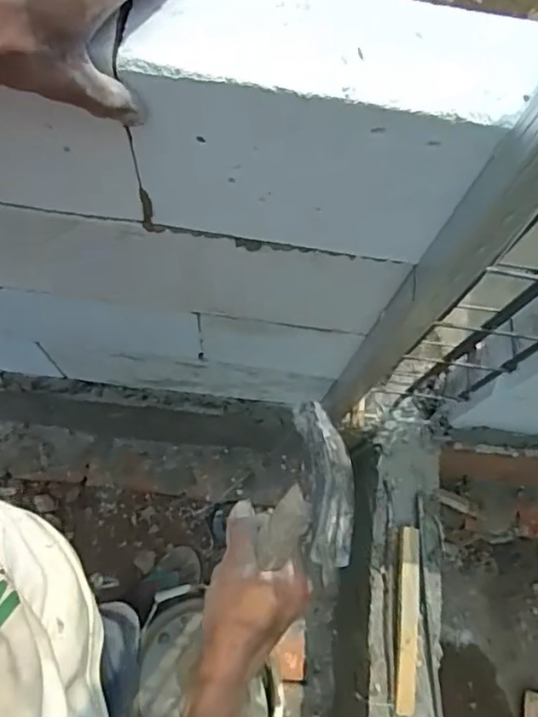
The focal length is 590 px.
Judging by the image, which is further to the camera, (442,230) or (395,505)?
(395,505)

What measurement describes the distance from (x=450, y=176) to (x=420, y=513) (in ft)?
2.711

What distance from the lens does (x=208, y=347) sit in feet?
2.846

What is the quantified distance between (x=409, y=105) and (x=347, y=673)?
4.099 feet

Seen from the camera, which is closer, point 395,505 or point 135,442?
point 395,505

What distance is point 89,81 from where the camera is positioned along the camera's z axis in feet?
1.134

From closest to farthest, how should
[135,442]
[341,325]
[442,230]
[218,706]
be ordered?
[218,706]
[442,230]
[341,325]
[135,442]

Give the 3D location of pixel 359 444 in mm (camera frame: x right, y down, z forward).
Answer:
(178, 163, 1167)

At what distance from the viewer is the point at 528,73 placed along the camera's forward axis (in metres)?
0.372

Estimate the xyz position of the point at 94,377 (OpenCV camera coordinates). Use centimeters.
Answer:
(-32.3, 2.9, 110.4)

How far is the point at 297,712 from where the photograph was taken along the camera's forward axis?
1.271 m

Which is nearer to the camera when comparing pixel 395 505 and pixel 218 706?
pixel 218 706

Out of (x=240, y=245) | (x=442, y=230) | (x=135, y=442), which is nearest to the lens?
(x=442, y=230)

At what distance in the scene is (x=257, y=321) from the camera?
74.6cm

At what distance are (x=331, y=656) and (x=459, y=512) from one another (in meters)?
0.428

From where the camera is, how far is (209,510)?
140.3 cm

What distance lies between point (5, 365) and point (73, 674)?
29.03 inches

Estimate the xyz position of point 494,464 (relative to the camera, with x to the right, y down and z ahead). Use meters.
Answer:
(0.530, 0.241, 1.397)

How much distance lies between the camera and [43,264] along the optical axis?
649mm

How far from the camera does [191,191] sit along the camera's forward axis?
1.594ft

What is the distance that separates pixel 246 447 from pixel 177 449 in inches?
6.47

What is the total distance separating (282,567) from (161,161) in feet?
1.124

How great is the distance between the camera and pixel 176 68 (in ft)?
1.184
